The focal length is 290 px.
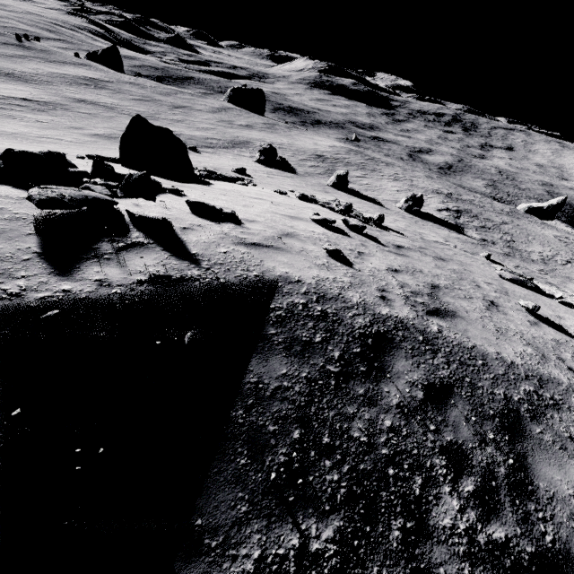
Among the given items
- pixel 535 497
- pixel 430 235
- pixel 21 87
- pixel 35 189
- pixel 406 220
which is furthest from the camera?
pixel 21 87

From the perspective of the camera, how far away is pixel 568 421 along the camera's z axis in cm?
449

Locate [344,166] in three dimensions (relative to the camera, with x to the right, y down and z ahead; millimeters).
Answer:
(9461, -19728, 46938)

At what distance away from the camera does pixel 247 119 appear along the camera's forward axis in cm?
6738

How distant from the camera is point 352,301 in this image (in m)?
5.08

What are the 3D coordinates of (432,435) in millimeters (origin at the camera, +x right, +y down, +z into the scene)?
(1853, 1887, 3648)

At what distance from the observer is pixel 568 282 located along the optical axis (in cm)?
2403

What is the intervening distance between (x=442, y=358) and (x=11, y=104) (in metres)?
56.1

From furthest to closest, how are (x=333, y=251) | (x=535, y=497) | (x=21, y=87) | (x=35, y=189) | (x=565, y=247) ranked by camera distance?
(x=21, y=87)
(x=565, y=247)
(x=333, y=251)
(x=35, y=189)
(x=535, y=497)

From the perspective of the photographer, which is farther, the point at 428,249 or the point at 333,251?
the point at 428,249

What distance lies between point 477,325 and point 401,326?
8.06 ft

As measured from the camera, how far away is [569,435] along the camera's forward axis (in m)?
4.25

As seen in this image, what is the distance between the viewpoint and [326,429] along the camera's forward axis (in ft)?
10.8

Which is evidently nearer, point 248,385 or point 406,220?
point 248,385

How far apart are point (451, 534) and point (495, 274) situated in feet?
45.1

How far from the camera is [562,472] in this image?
12.2ft

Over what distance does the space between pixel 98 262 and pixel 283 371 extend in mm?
2878

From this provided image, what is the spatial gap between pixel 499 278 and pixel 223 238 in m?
12.6

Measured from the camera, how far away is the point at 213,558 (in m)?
2.28

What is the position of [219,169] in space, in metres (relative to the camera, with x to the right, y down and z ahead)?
(-6.86, -11.96, 29.09)

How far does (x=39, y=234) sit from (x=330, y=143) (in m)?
70.0

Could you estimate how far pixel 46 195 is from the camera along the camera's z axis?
4.14 m

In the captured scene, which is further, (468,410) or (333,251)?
(333,251)
